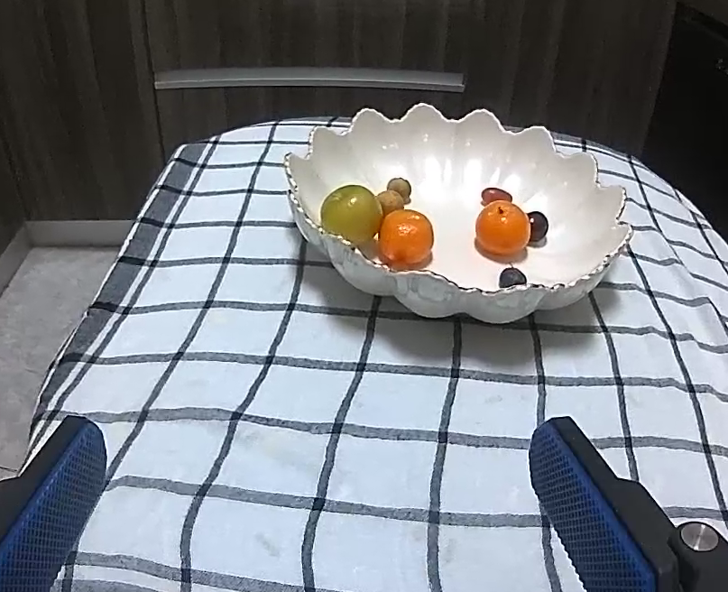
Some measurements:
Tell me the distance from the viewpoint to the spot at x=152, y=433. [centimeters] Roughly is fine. 31 centimeters.
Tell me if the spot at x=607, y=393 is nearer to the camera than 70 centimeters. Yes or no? Yes.
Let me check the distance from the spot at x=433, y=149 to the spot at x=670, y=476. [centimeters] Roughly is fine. 37 centimeters.
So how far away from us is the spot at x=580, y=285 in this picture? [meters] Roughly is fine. 0.35 meters.
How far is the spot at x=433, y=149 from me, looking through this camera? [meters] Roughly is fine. 0.54 meters.
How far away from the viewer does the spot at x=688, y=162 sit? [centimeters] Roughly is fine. 87 centimeters.
